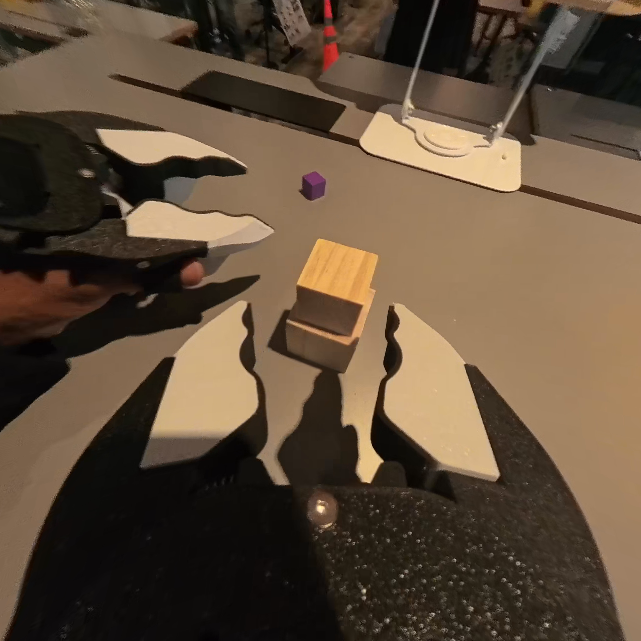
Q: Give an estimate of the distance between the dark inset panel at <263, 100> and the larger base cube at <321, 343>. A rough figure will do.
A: 18 inches.
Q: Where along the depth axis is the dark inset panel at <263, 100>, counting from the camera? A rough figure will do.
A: 17 inches.
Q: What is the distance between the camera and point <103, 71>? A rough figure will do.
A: 17 inches.
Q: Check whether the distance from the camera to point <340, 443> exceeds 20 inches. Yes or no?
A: No.
